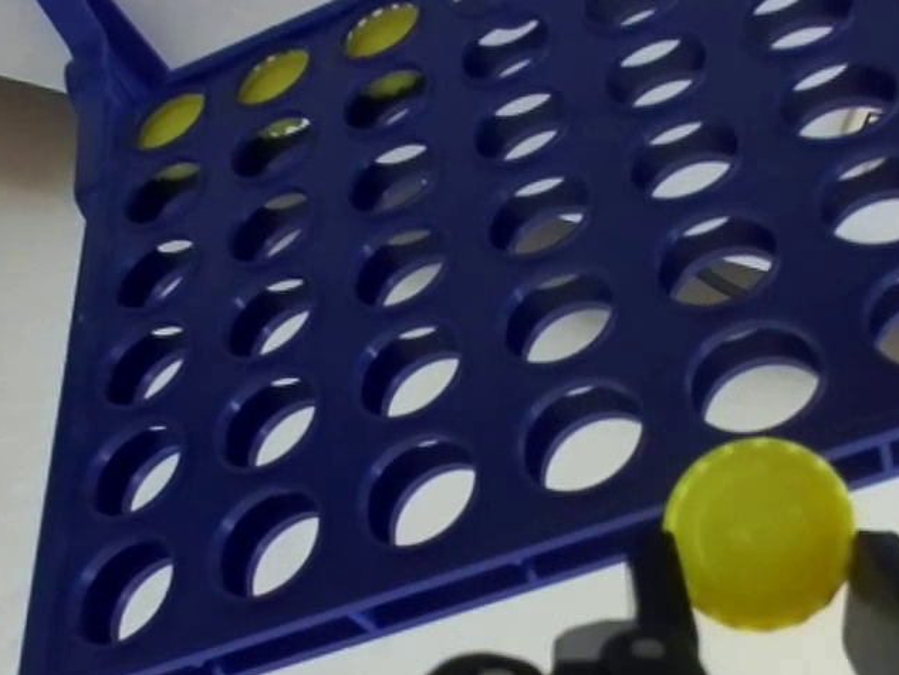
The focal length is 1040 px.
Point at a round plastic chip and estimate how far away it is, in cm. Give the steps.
Location: (761, 506)
Opposite edges: (731, 442), (798, 622)
Apparent span = sqrt((798 - 731)^2 + (622 - 442)^2) = 192 px
Real span ≈ 3.1 cm
Distance = focal length * real span / apparent span = 1040 * 3.1 / 192 = 16.8 cm
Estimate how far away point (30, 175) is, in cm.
38.8
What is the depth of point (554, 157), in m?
0.239
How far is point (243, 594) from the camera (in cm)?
21.6
